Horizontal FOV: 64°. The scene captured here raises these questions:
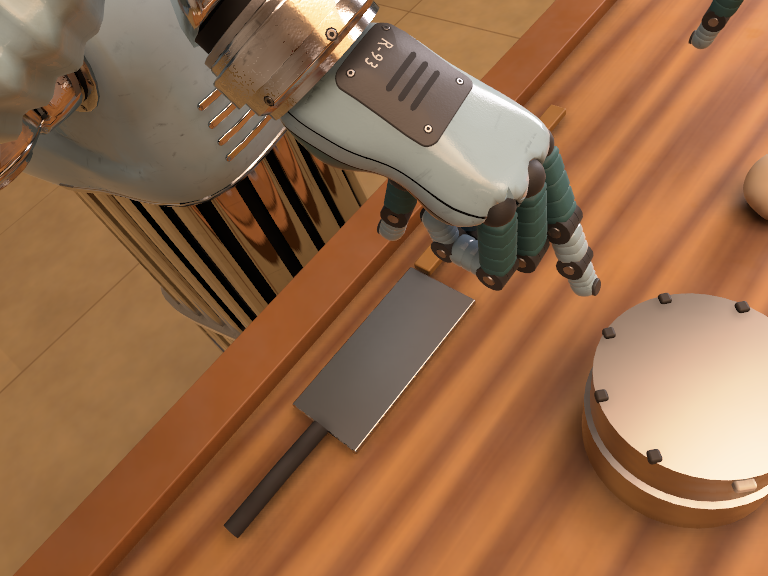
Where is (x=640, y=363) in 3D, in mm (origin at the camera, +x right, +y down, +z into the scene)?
(172, 51, 408)

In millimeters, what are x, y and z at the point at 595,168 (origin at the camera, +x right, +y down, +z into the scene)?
(223, -126, 641)

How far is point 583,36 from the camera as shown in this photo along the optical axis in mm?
763

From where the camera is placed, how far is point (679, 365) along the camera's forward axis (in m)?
0.401

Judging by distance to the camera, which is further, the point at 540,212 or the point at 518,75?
the point at 518,75

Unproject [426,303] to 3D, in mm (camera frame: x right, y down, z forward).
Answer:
(41, 15, 584)

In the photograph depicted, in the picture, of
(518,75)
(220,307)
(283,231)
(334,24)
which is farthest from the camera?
(220,307)

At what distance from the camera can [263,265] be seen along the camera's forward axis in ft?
2.205

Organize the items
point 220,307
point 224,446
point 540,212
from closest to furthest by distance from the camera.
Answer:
point 540,212 → point 224,446 → point 220,307

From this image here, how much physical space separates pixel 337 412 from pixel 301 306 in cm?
11.7

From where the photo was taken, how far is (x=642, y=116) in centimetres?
66.7

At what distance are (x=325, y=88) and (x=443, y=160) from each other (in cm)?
4.6

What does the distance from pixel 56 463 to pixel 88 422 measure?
11.8cm

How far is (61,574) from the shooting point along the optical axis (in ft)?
1.635

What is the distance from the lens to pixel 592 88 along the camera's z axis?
710 mm

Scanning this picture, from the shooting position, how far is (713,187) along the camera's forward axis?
1.946ft

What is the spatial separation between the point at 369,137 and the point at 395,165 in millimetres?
13

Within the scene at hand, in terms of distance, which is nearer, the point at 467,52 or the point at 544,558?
the point at 544,558

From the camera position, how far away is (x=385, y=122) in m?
0.202

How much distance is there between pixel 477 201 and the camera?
20.5 centimetres

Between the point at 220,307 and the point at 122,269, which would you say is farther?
the point at 122,269

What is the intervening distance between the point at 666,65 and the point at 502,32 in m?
1.535

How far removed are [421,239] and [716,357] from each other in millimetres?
315
